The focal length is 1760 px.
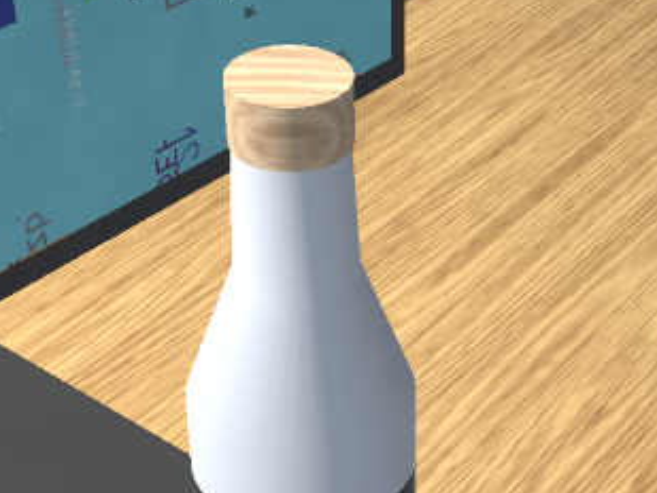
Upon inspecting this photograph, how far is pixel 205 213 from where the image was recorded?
2.593 feet

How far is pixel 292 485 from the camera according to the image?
448 mm

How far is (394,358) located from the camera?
0.455 meters

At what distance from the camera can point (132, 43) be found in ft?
1.990

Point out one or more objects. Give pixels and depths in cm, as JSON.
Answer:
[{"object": "bottle", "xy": [302, 457], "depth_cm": 44.3}]

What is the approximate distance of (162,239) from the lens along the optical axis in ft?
2.541

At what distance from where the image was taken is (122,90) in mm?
611
